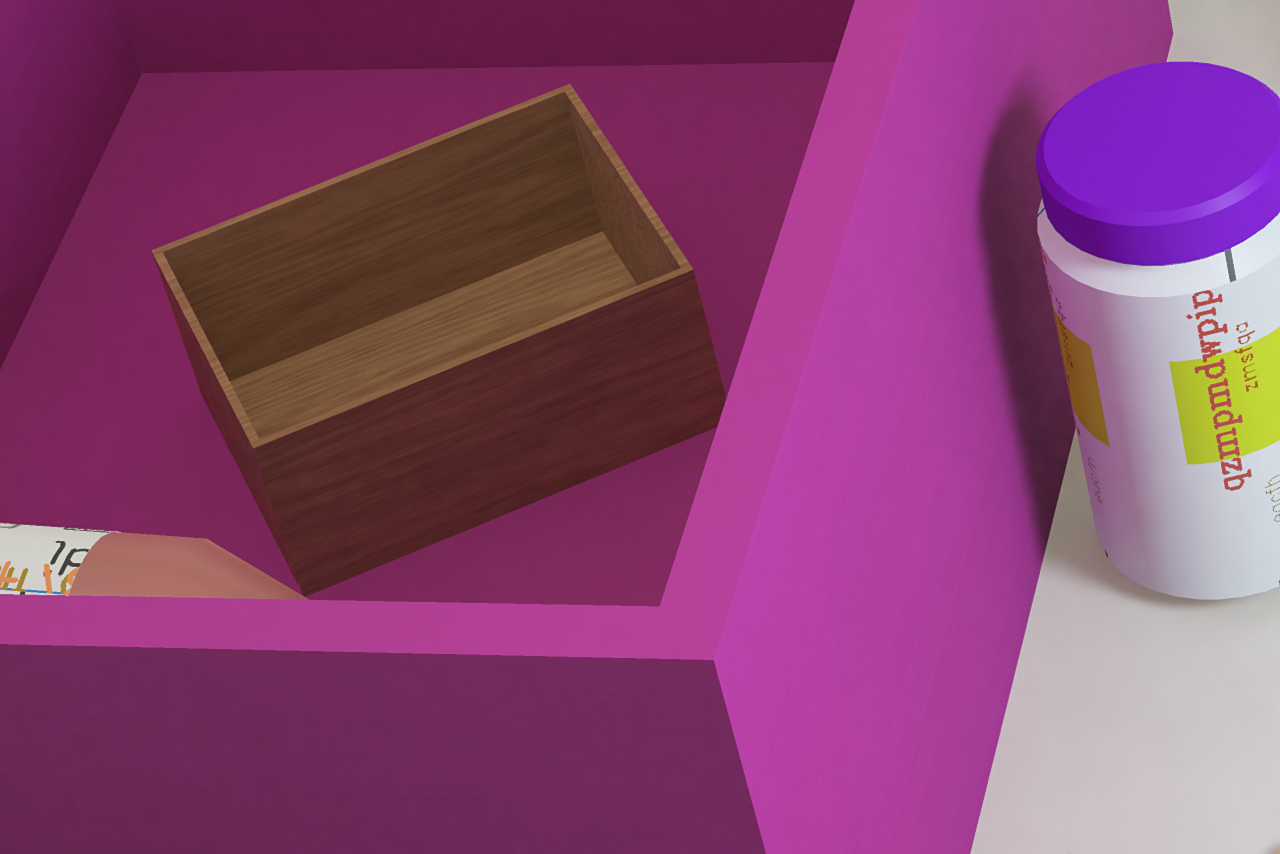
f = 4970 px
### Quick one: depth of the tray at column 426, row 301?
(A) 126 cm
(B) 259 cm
(A)

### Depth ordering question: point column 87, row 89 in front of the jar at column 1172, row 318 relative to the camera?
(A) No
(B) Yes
(A)

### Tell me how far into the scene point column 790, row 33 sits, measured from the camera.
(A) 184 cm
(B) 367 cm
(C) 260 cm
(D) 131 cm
(D)

